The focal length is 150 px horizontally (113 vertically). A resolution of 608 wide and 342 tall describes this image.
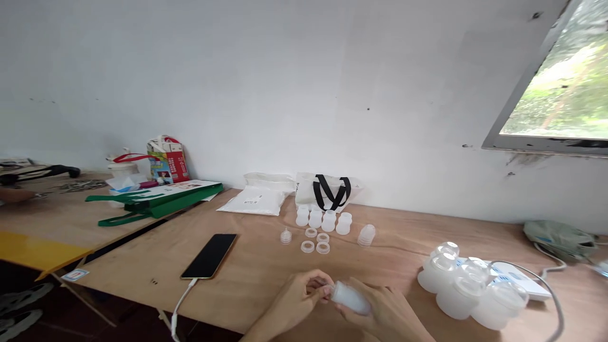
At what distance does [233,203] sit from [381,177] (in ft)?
2.328

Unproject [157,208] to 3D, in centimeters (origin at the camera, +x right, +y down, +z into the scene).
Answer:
(-59.5, 19.0, 59.8)

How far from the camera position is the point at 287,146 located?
2.424 feet

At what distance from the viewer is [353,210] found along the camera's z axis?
73.9cm

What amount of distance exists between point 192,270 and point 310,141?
2.286ft

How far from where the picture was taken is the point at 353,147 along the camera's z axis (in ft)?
2.256

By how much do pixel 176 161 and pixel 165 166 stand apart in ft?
0.191

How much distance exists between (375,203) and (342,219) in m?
0.310

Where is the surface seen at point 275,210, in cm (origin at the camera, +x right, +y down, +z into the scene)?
(-13.8, 21.2, 64.3)

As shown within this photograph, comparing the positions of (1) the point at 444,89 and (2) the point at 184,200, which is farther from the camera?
(2) the point at 184,200

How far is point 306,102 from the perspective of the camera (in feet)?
2.126

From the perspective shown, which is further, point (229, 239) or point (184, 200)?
point (184, 200)

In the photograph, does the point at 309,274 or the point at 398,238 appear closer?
the point at 309,274

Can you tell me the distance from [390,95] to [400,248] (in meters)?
0.740

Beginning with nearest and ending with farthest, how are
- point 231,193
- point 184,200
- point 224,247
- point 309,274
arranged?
point 309,274, point 224,247, point 184,200, point 231,193

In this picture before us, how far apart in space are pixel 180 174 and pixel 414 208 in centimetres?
127.4

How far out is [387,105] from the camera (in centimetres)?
60.4

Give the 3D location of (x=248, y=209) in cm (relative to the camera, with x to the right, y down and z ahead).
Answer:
(-25.8, 21.0, 65.2)

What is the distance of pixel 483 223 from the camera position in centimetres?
69.5

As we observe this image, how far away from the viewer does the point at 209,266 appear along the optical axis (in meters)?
0.412

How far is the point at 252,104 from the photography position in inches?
27.55

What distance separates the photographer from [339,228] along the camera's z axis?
55.6cm

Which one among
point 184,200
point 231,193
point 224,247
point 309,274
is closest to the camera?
point 309,274
